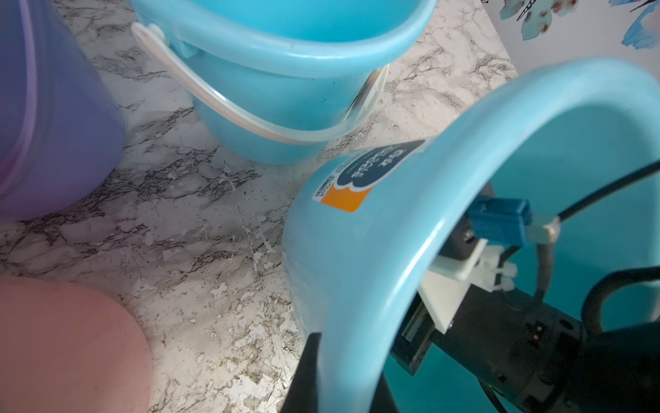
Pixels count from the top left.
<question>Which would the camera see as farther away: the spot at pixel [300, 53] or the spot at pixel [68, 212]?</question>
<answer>the spot at pixel [68, 212]</answer>
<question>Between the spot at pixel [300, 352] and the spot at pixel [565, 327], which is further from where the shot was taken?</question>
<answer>the spot at pixel [300, 352]</answer>
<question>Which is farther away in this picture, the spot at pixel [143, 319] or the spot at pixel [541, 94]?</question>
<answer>the spot at pixel [143, 319]</answer>
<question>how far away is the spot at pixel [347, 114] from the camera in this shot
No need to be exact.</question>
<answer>~19 cm</answer>
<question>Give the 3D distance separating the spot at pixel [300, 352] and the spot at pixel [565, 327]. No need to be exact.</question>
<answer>~21 cm</answer>
